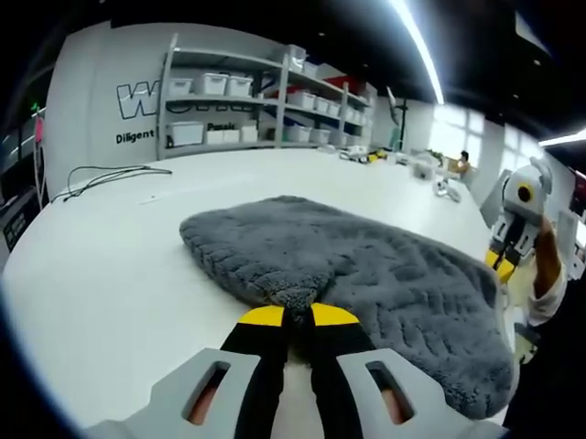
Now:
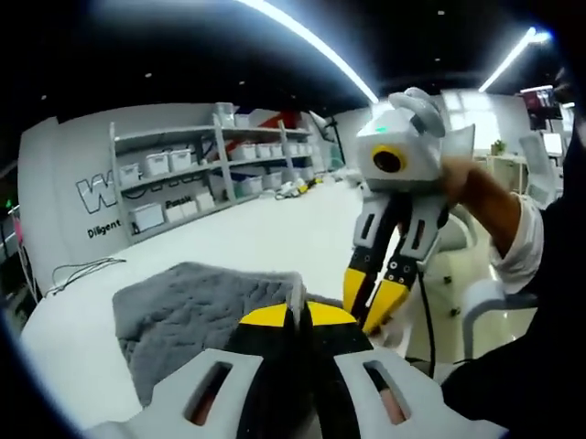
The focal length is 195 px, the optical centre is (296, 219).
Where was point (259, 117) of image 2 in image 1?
[326, 72]
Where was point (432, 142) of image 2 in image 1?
moved
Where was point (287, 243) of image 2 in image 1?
[398, 215]
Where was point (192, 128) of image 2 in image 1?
[259, 60]
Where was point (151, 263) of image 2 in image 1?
[215, 184]
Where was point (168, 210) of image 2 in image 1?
[208, 132]
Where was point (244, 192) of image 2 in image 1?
[289, 137]
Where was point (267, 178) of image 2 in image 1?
[315, 132]
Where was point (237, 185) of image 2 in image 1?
[285, 128]
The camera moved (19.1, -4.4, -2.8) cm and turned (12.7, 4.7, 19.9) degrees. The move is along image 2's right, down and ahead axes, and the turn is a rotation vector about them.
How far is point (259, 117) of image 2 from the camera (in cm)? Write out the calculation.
Same point in image 1: (326, 72)
Lens distortion: too large to triangulate
Depth ≈ 390.2 cm
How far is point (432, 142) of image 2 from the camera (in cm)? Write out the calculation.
Same point in image 1: it moved, so can't triangulate
Depth ≈ 11.5 cm
